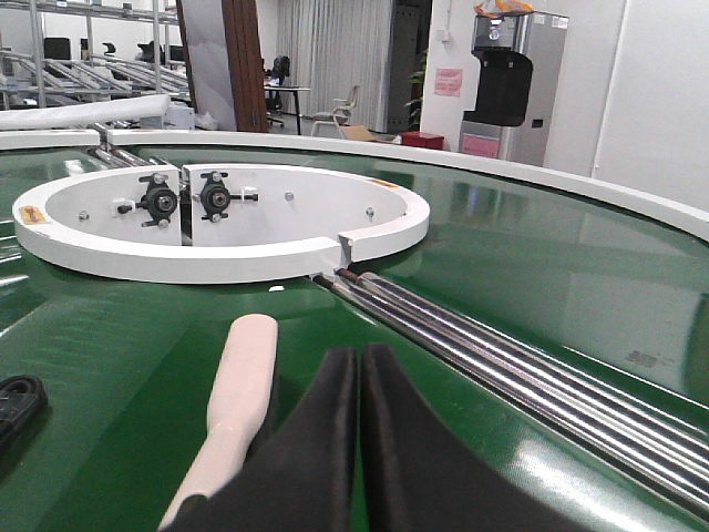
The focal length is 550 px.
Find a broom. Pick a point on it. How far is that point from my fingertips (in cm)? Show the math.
Where the fingertips would meet: pixel (356, 382), depth ≈ 12.0 cm
Broom: pixel (238, 388), depth ≈ 34.4 cm
Forward = object depth − fingertip depth = 34.4 − 12.0 = 22.4 cm
Right of the fingertips ≈ -7.4 cm
Down from the fingertips ≈ 5.9 cm
Distance = √(forward² + right² + down²) = √(22.4² + (-7.4)² + 5.9²) = 24.3 cm
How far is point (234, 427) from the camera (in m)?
0.298
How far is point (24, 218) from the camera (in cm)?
69.8
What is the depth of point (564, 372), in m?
0.503
